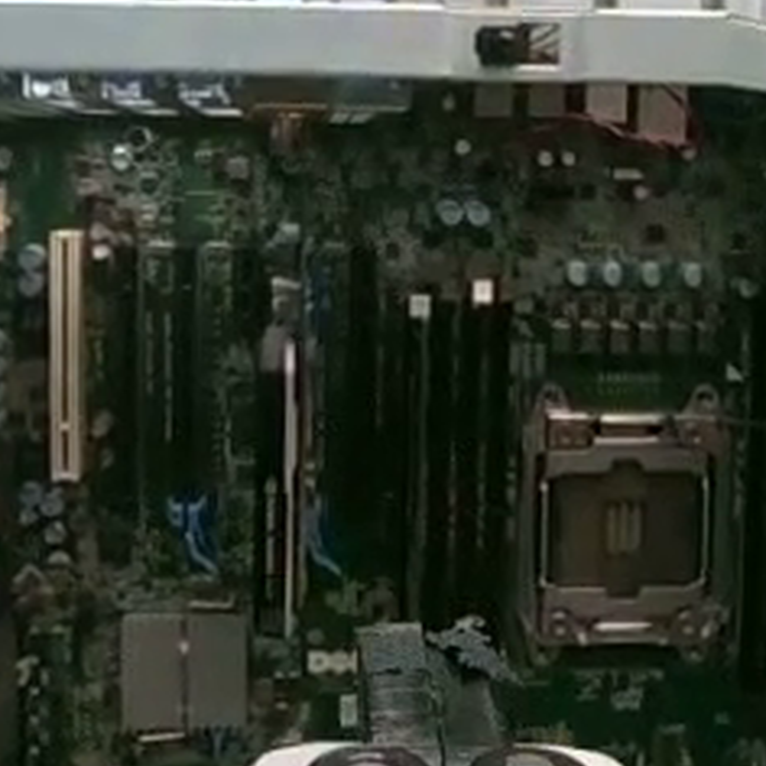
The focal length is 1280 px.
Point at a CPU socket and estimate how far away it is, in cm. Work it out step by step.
Pixel: (621, 533)
Edges: (622, 642), (627, 412)
Size in pixels = √((627 − 622)² + (642 − 412)²) = 230 px
Actual size ≈ 8.4 cm
Depth = focal length × actual size ÷ size in pixels = 1280 × 8.4 ÷ 230 = 46.7 cm
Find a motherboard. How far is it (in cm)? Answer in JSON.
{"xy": [371, 384], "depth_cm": 45.1}
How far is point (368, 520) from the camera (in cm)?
45.5
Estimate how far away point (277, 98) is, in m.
0.332
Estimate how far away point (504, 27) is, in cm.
29.6
